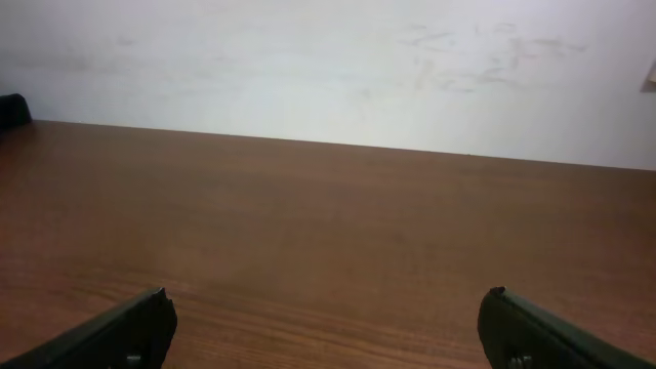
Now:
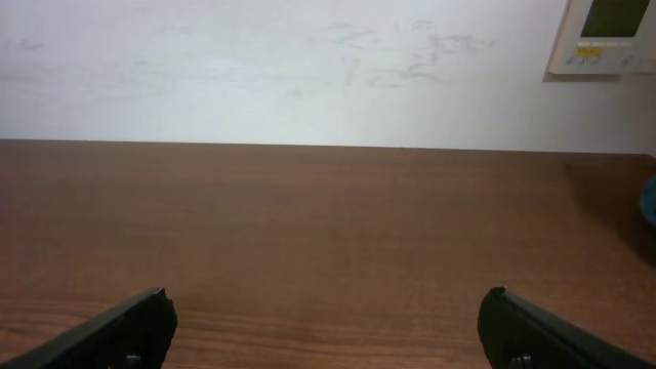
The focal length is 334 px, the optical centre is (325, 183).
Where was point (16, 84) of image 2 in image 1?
[109, 76]
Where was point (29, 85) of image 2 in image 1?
[118, 77]
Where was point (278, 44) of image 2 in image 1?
[350, 44]
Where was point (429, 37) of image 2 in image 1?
[511, 41]
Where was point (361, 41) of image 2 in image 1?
[436, 43]
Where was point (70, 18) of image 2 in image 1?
[159, 17]
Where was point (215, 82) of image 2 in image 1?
[285, 80]
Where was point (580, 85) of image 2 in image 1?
out of view
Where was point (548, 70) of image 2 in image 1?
[649, 78]
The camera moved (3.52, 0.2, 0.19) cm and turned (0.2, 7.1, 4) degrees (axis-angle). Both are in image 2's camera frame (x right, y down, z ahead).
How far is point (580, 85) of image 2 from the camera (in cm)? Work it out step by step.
Same point in image 1: out of view, so can't triangulate
Estimated depth ≈ 55.3 cm
